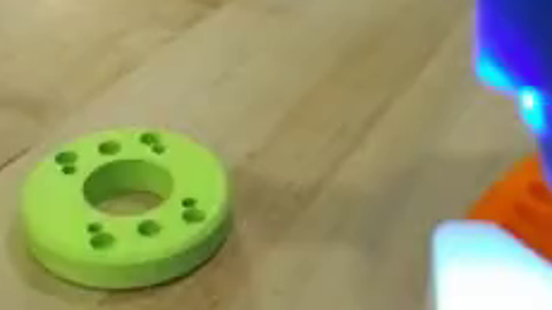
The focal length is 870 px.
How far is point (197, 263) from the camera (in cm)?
37.1
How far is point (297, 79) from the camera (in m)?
0.499
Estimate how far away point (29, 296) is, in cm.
35.1
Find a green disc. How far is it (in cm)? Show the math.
Location: (115, 249)
Opposite edges: (22, 208), (228, 208)
Size in pixels = 228 - 22 = 206 px
Real size ≈ 8.5 cm
Depth = focal length * real size / size in pixels = 870 * 8.5 / 206 = 35.9 cm
